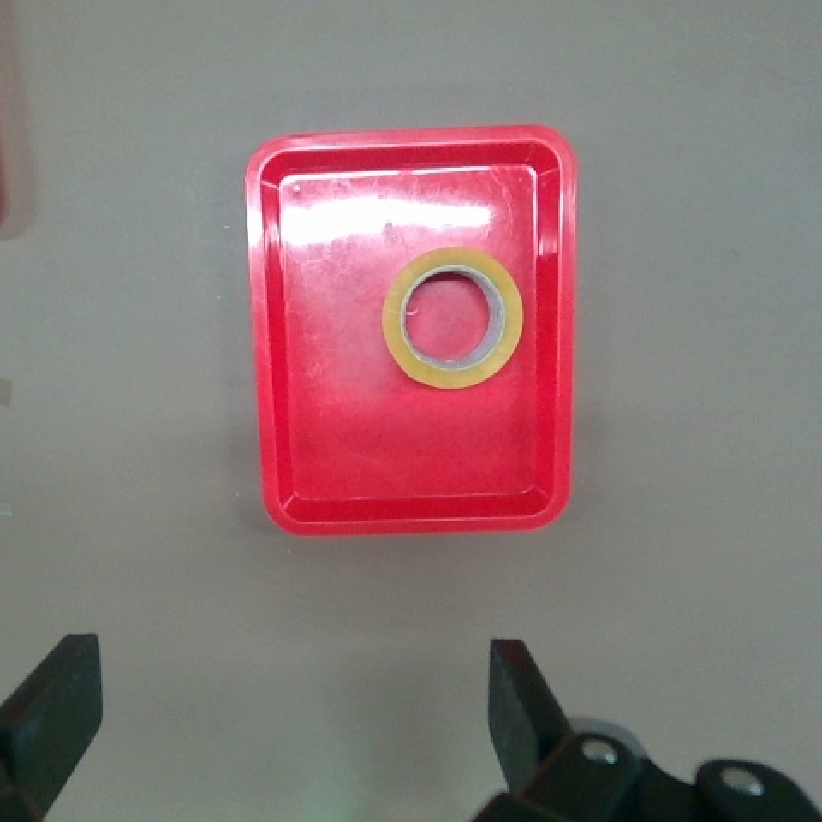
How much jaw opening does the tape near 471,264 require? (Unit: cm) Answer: 11.1
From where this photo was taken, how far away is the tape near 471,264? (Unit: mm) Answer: 515
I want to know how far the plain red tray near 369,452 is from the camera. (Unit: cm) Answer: 59.4
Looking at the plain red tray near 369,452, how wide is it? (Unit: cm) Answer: 25.9
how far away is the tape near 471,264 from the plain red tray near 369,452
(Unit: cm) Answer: 18.7
